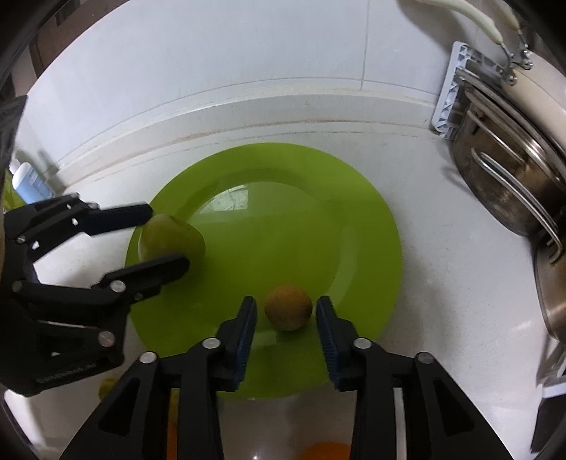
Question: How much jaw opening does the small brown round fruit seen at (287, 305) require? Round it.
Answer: about 1 in

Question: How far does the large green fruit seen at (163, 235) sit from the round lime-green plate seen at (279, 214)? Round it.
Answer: about 4 in

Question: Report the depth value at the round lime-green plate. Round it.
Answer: about 7 in

